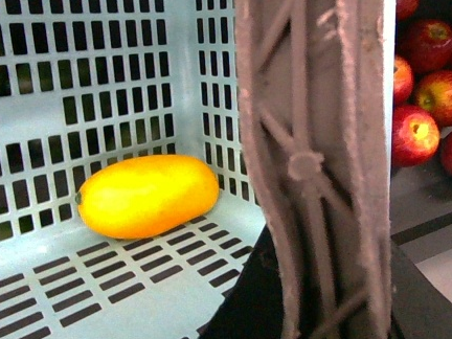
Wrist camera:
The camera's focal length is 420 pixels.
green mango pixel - No green mango in view.
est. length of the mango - 10.3 centimeters.
